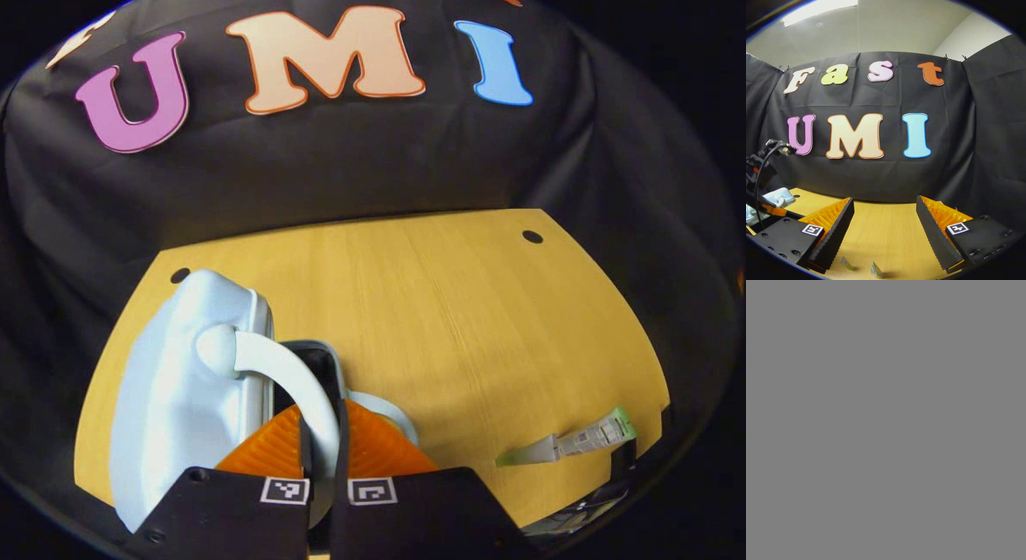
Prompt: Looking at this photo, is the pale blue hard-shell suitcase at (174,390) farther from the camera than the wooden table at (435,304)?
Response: No

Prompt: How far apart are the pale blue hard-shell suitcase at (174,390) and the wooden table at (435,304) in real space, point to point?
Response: 40.8 cm

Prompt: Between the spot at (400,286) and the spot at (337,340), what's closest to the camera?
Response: The spot at (337,340)

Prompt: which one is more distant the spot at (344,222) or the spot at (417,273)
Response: The spot at (344,222)

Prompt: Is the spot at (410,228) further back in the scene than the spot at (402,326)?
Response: Yes

